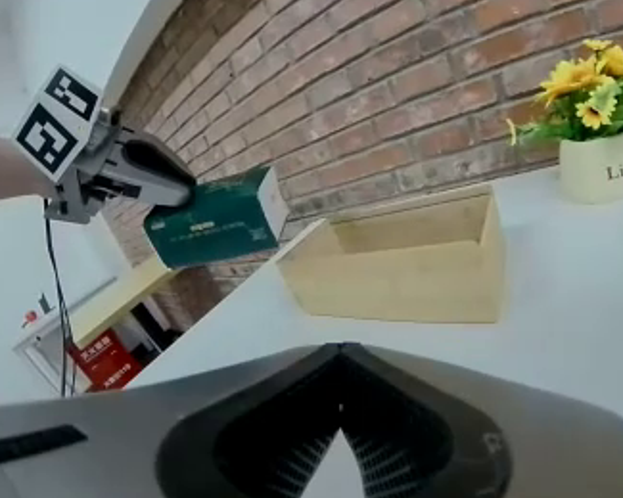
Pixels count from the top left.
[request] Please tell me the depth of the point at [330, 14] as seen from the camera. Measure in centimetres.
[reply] Its depth is about 45.3 cm.
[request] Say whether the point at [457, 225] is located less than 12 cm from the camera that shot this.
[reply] no
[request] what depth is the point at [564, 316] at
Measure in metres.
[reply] About 0.174 m.
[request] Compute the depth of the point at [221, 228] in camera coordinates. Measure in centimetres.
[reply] I'd estimate 32.4 cm.
